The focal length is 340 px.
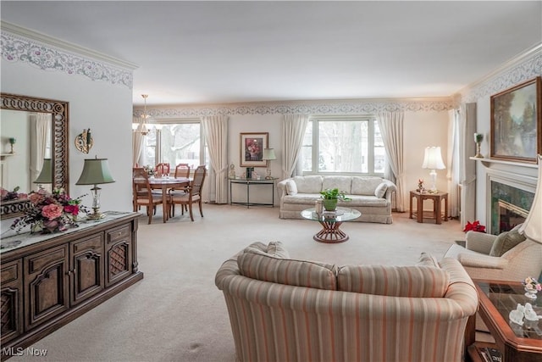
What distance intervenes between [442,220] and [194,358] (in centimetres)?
579

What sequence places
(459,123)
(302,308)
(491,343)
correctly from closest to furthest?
1. (302,308)
2. (491,343)
3. (459,123)

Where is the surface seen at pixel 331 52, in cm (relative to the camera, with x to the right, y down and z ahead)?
(70, -147, 393)

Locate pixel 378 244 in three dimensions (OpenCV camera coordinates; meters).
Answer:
(1.55, 0.91, 4.90)

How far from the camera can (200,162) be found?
28.4 ft

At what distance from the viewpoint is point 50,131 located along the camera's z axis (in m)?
3.29

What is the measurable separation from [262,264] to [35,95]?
2837mm

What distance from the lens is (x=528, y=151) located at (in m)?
3.93

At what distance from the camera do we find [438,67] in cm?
466

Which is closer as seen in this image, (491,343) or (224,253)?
(491,343)

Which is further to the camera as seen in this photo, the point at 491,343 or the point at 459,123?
the point at 459,123

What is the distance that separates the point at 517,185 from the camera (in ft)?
13.5

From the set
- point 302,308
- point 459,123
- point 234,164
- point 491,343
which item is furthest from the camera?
point 234,164

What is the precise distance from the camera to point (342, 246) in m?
4.82

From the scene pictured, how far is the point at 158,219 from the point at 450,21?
18.7 ft

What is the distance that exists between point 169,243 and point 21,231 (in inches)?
85.1

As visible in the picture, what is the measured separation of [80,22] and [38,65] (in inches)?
26.0

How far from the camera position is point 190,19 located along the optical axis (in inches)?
115

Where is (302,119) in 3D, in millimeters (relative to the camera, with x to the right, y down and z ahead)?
(725, -1392, 7793)

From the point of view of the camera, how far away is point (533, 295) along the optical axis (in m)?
1.89

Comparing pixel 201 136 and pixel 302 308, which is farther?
pixel 201 136

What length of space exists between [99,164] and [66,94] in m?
0.90

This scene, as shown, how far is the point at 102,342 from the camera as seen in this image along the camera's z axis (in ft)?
7.93
